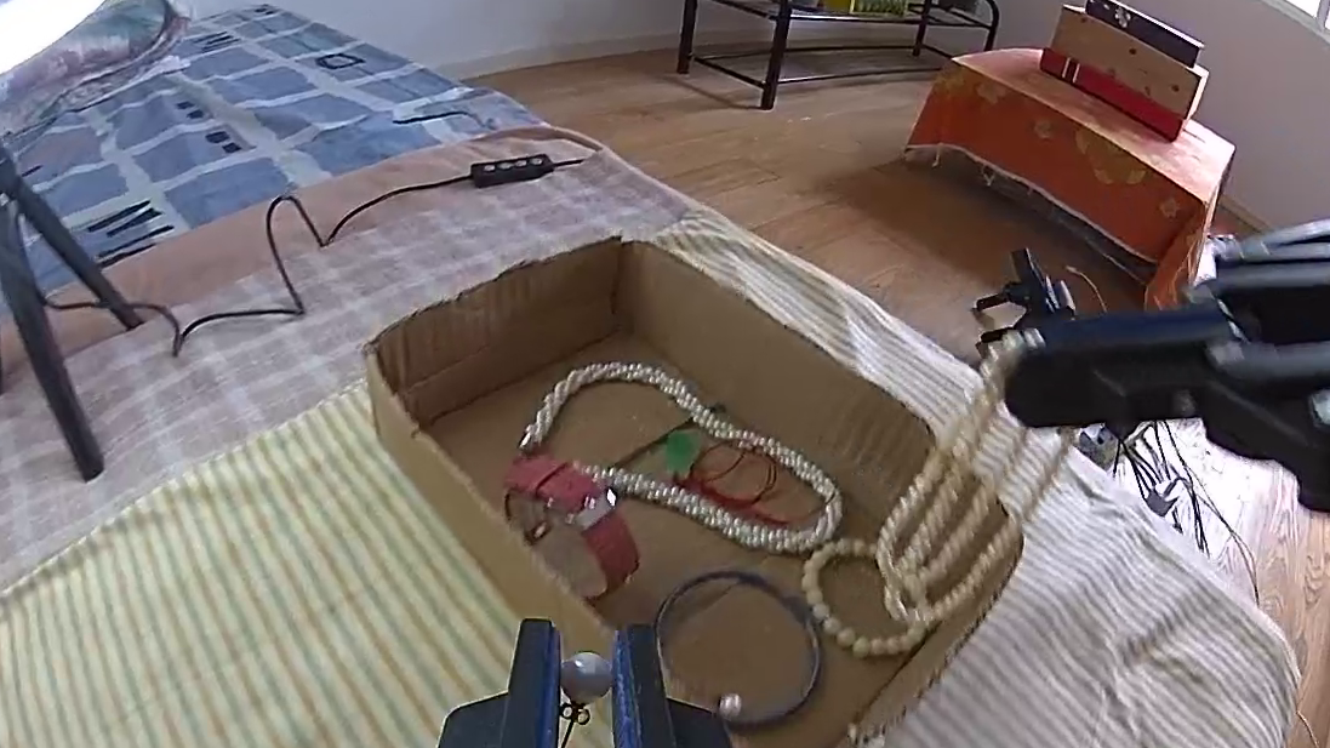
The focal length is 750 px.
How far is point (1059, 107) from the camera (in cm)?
122.4
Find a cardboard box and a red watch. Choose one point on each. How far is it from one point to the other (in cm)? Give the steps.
Cardboard box: at (457, 376), depth ~ 36.8 cm
Red watch: at (565, 513), depth ~ 26.6 cm
Offset in the image plane ~ 8.2 cm
Depth offset = 36.8 - 26.6 = 10.2 cm
Total distance = sqrt(offset in the image plane**2 + depth offset**2) = sqrt(8.2**2 + 10.2**2) = 13.1 cm
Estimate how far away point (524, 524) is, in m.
0.294
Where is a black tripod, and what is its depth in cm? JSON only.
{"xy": [0, 195], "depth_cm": 28.4}
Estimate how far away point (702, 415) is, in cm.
37.1
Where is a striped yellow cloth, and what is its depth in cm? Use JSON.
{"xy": [256, 644], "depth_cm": 28.1}
